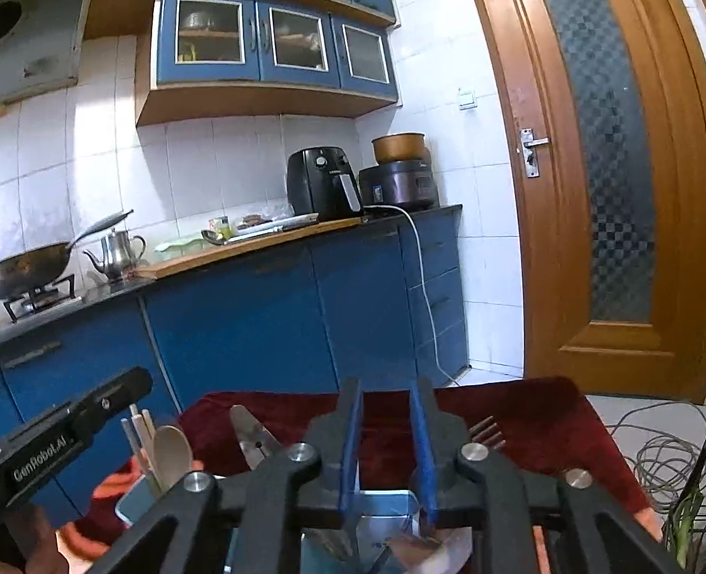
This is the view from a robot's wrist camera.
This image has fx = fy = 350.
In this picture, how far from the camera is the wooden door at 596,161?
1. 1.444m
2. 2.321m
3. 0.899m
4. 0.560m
3
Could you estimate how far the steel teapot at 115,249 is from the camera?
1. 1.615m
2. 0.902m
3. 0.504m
2
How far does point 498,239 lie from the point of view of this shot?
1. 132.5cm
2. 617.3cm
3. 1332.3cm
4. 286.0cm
1
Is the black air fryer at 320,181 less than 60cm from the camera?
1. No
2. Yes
1
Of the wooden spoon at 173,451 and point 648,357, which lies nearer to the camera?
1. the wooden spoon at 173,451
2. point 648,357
1
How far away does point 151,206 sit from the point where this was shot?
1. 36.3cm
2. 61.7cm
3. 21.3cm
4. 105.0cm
4
